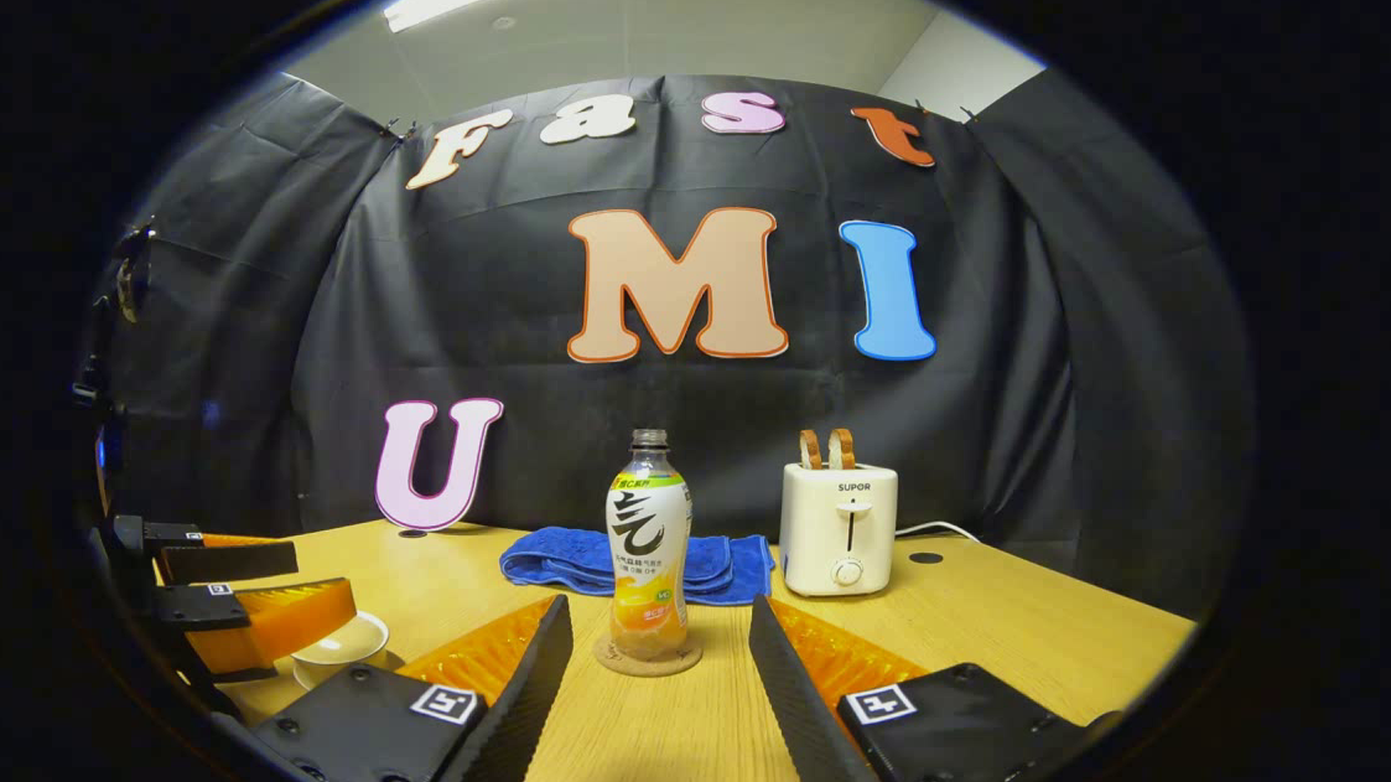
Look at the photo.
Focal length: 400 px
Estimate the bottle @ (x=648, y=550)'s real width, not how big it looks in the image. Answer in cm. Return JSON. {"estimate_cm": 5.7}
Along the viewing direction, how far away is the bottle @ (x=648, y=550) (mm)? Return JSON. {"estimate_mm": 270}
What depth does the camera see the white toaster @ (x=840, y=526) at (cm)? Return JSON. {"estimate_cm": 39.2}
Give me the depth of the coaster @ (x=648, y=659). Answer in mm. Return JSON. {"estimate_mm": 282}
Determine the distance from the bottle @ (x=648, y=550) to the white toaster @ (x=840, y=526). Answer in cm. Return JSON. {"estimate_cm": 23.6}
